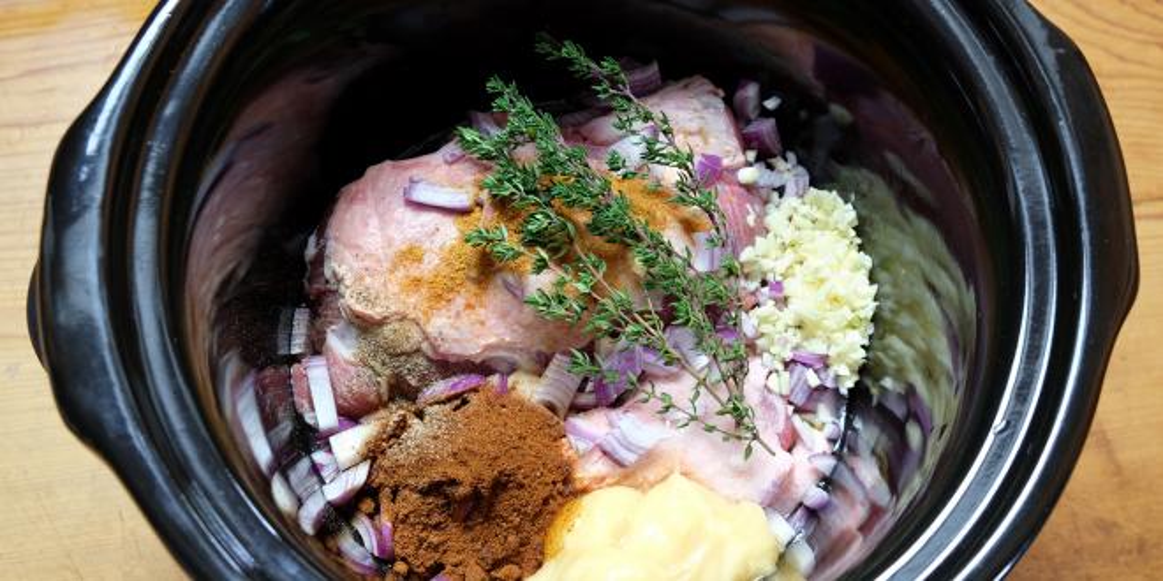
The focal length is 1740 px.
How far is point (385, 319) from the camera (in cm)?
49.9
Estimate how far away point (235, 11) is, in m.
0.447
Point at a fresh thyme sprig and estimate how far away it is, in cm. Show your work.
Location: (615, 227)
Endpoints: (499, 80), (753, 449)
Size in the image = sqrt((753 - 499)^2 + (449 - 80)^2) = 448 px
Real size ≈ 12.6 cm
Distance from the camera = focal length * real size / size in the image = 1740 * 12.6 / 448 = 48.9 cm
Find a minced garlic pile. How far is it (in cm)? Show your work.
Location: (813, 282)
Endpoints: (799, 198), (841, 388)
Size in the image = sqrt((841 - 799)^2 + (388 - 198)^2) = 195 px
Real size ≈ 5.8 cm
Distance from the camera = focal length * real size / size in the image = 1740 * 5.8 / 195 = 51.8 cm
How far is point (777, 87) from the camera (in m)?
0.535
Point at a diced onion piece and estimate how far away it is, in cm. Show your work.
Location: (321, 393)
Endpoints: (314, 356), (330, 433)
Size in the image = sqrt((330 - 314)^2 + (433 - 356)^2) = 79 px
Real size ≈ 2.3 cm
Distance from the camera = focal length * real size / size in the image = 1740 * 2.3 / 79 = 50.7 cm
